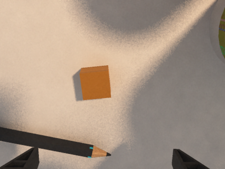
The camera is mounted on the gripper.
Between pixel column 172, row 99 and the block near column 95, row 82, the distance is 5 cm.
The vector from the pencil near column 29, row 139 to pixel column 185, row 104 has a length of 11 cm.
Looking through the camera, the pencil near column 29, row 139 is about 18 cm away.
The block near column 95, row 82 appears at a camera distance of 16 cm.
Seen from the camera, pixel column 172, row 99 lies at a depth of 18 cm.
